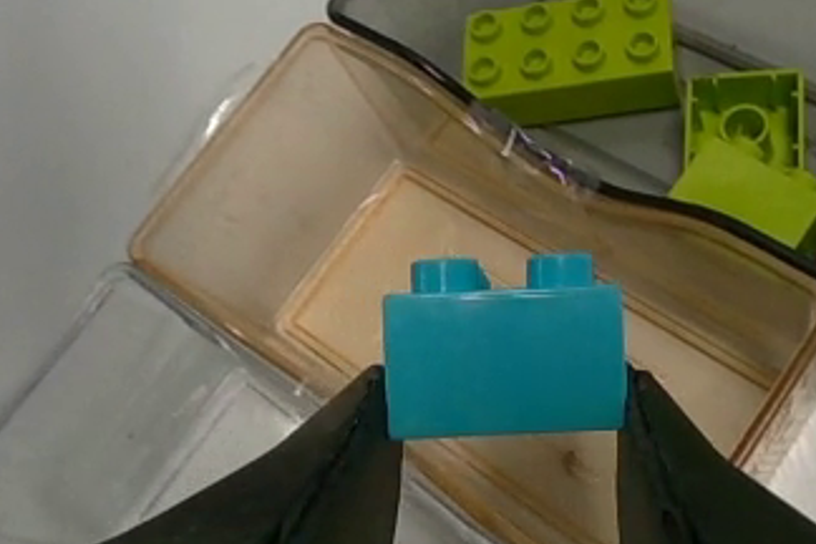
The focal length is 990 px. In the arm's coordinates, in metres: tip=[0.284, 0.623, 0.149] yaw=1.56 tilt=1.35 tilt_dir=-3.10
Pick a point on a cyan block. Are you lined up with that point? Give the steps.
Cyan block: pixel (482, 358)
Spot straight below the gripper: (510, 393)
Error right in the picture ≈ 0.002 m
Error up in the picture ≈ -0.003 m
Picture right, in the arm's axes = (cos(yaw), sin(yaw)) = (cos(1.56), sin(1.56)) = (0.011, 1.000)
Picture up, in the arm's axes = (-sin(yaw), cos(yaw)) = (-1.000, 0.011)
Move = error right × picture right + error up × picture up = 0.002 × (0.011, 1.000) + (-0.003) × (-1.000, 0.011) = (0.003, 0.002) m
New position = tip + move = (0.284, 0.623) + (0.003, 0.002) = (0.287, 0.625) m
Distance to move = √(0.003² + 0.002²) = 0.004 m
Lined up (within 0.02 m)? 0.004 < 0.02, so yes
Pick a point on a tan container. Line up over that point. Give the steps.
Tan container: pixel (346, 170)
Spot straight below the gripper: (510, 393)
Error right in the picture ≈ -0.080 m
Error up in the picture ≈ 0.110 m
Picture right, in the arm's axes = (cos(yaw), sin(yaw)) = (cos(1.56), sin(1.56)) = (0.011, 1.000)
Picture up, in the arm's axes = (-sin(yaw), cos(yaw)) = (-1.000, 0.011)
Move = error right × picture right + error up × picture up = -0.080 × (0.011, 1.000) + 0.110 × (-1.000, 0.011) = (-0.111, -0.079) m
New position = tip + move = (0.284, 0.623) + (-0.111, -0.079) = (0.173, 0.544) m
Distance to move = √((-0.111)² + (-0.079)²) = 0.136 m
Lined up before moving (within 0.02 m)? 0.136 ≥ 0.02, so no
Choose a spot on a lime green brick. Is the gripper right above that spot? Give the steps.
Lime green brick: pixel (583, 56)
Spot straight below the gripper: (510, 393)
Error right in the picture ≈ -0.006 m, after correcting for the viewing angle (in raw pixels, the point is right of the landing spot)
Error up in the picture ≈ 0.136 m
Picture right, in the arm's axes = (cos(yaw), sin(yaw)) = (cos(1.56), sin(1.56)) = (0.011, 1.000)
Picture up, in the arm's axes = (-sin(yaw), cos(yaw)) = (-1.000, 0.011)
Move = error right × picture right + error up × picture up = -0.006 × (0.011, 1.000) + 0.136 × (-1.000, 0.011) = (-0.136, -0.005) m
New position = tip + move = (0.284, 0.623) + (-0.136, -0.005) = (0.148, 0.618) m
Distance to move = √((-0.136)² + (-0.005)²) = 0.136 m
Lined up (within 0.02 m)? 0.136 ≥ 0.02, so no
